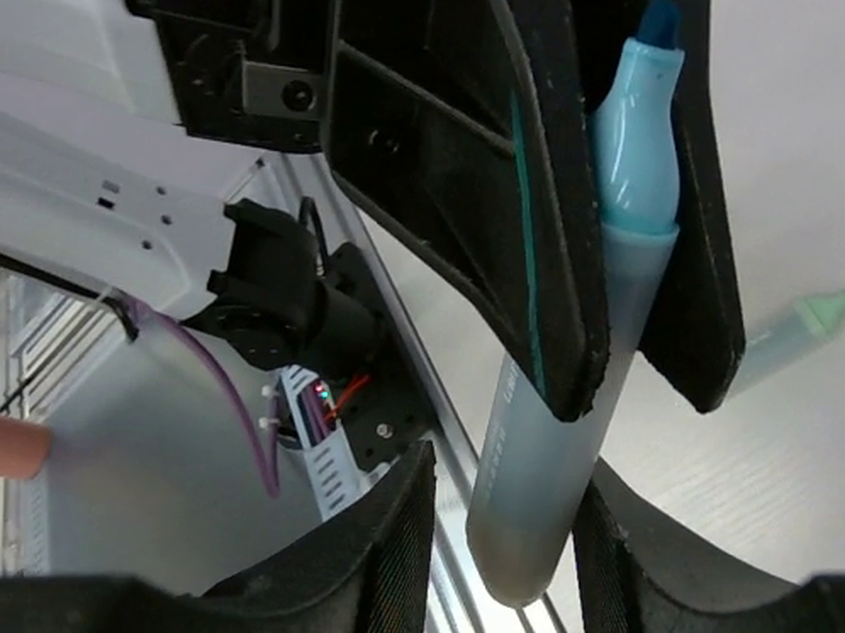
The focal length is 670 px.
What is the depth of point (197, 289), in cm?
36.9
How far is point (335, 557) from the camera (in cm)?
8.5
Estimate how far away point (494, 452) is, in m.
0.107
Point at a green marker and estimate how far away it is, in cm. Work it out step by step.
Pixel: (811, 321)
Opposite edges: (777, 316), (803, 356)
Size in pixels = sqrt((803 - 777)**2 + (356 - 316)**2) = 48 px
Physical size ~ 2.5 cm
Depth = focal length * physical size / size in pixels = 670 * 2.5 / 48 = 34.9 cm
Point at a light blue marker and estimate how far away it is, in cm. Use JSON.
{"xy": [537, 462], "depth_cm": 10.1}
